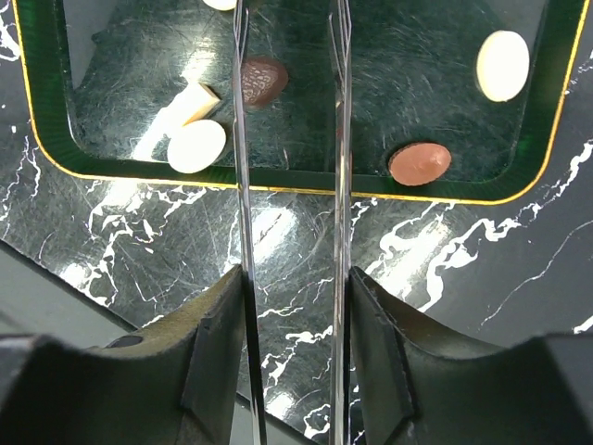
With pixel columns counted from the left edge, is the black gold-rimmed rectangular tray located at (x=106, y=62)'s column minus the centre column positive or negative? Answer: negative
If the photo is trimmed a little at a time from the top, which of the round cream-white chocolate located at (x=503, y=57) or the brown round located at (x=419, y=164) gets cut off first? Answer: the round cream-white chocolate
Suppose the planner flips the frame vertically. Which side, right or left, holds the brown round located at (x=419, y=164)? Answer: right
